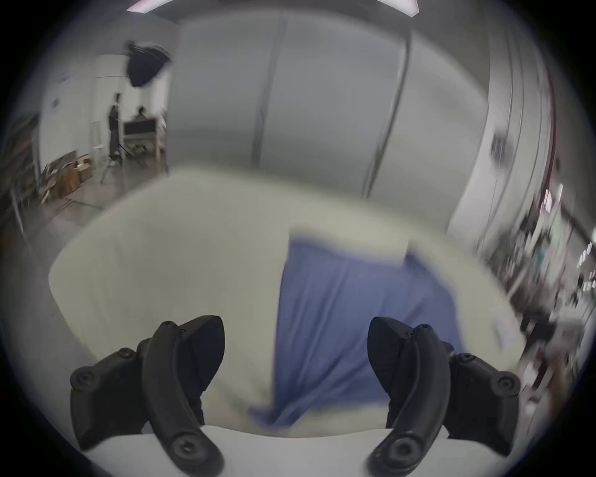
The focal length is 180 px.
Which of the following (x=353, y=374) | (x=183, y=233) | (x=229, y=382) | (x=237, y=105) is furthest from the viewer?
(x=237, y=105)

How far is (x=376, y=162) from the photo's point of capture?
4.349ft

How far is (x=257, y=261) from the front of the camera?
459 millimetres

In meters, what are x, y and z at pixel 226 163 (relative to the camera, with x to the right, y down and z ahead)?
(-0.639, -0.669, 1.393)

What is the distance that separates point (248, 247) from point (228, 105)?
1.374 meters

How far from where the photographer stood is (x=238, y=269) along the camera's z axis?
416mm

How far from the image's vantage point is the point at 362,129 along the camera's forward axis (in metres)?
1.197

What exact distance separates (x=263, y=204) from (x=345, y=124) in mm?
1030

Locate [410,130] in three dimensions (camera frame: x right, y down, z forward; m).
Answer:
(0.969, -0.943, 1.134)

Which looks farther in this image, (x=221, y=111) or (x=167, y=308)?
(x=221, y=111)

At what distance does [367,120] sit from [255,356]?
5.278ft

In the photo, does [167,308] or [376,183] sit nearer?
[167,308]

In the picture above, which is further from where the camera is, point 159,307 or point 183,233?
point 183,233

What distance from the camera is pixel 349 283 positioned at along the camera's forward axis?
0.486m

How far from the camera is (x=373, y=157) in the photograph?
1306 millimetres

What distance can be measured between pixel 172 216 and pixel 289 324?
0.496 metres

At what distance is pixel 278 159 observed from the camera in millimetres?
1375

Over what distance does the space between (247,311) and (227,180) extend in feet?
2.571

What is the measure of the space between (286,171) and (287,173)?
19 millimetres

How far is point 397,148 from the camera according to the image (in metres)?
1.233

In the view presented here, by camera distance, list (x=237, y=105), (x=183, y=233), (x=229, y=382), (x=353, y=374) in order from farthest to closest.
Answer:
(x=237, y=105) → (x=183, y=233) → (x=353, y=374) → (x=229, y=382)

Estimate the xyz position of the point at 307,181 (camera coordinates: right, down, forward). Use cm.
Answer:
(7.7, -49.2, 146.2)

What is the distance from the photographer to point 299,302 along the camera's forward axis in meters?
0.393
